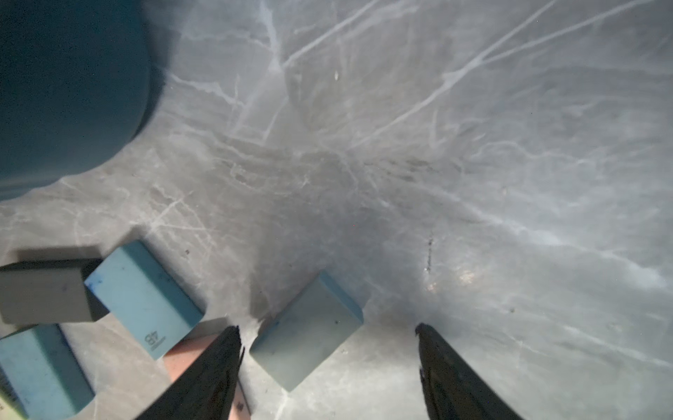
Measured from the fingertips, the grey-blue eraser at (x=321, y=318) is 0.3 inches away.
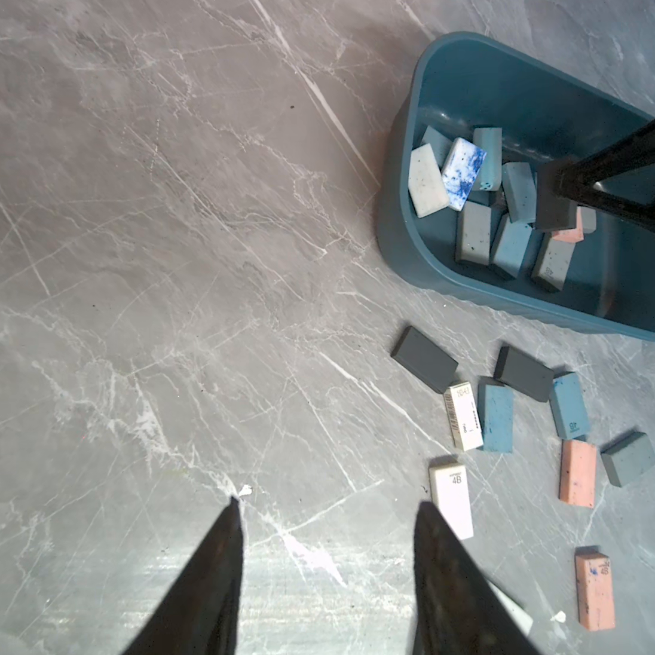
Measured from the fingertips, the white eraser at (x=458, y=395) is 8.2 inches away.
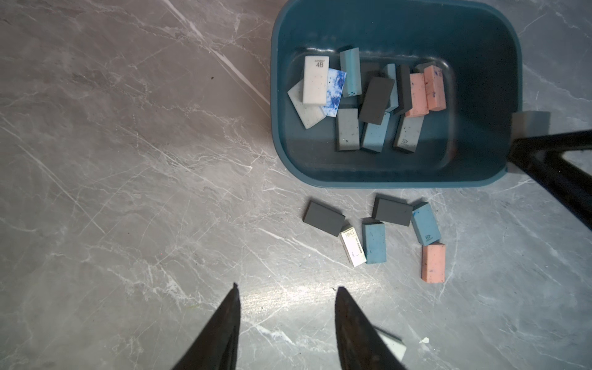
Measured from the fingertips, the small white eraser at (x=315, y=63) is 7.8 inches away.
